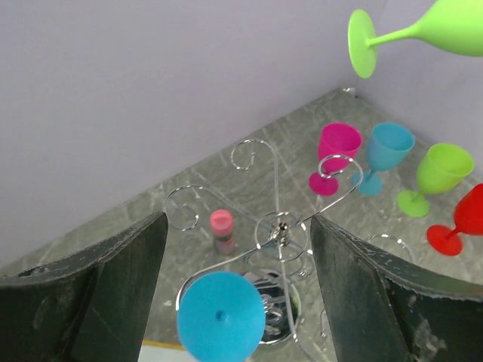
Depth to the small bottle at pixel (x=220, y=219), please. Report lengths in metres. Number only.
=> 0.535
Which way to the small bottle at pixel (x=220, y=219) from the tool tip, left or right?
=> left
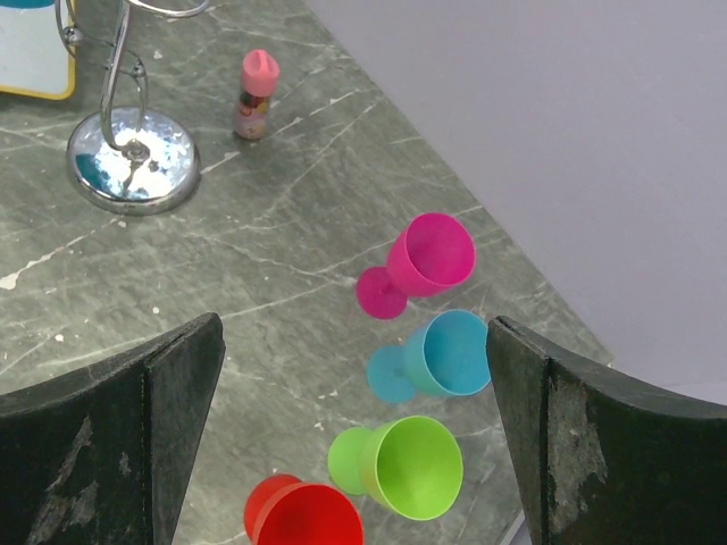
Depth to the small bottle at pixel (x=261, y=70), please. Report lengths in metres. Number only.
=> 0.506
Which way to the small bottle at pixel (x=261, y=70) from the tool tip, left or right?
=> left
